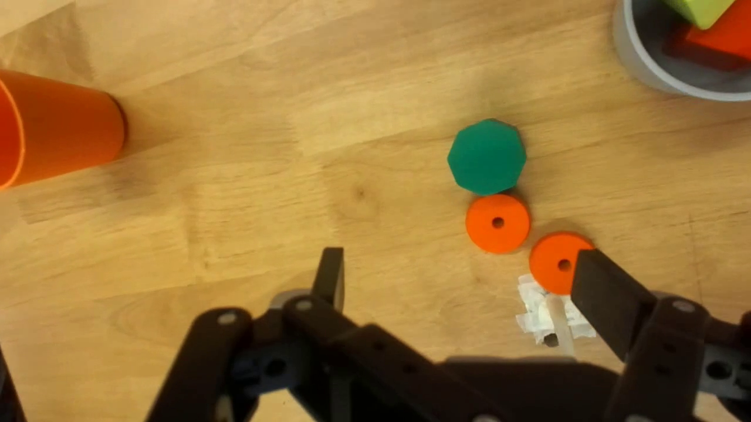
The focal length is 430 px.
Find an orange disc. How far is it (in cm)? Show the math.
Position in the image: (496, 221)
Edges: (466, 223), (530, 223)
Size in pixels = 530 - 466 = 64 px
Physical size ≈ 3.6 cm
Distance = focal length * physical size / size in pixels = 430 * 3.6 / 64 = 24.2 cm
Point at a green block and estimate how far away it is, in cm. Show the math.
Position in the image: (486, 154)
Edges: (451, 170), (522, 145)
Size in pixels = sqrt((522 - 451)^2 + (170 - 145)^2) = 75 px
Physical size ≈ 3.7 cm
Distance = focal length * physical size / size in pixels = 430 * 3.7 / 75 = 21.2 cm
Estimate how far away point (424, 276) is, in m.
0.283
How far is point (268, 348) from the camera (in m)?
0.110
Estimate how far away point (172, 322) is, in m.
0.358
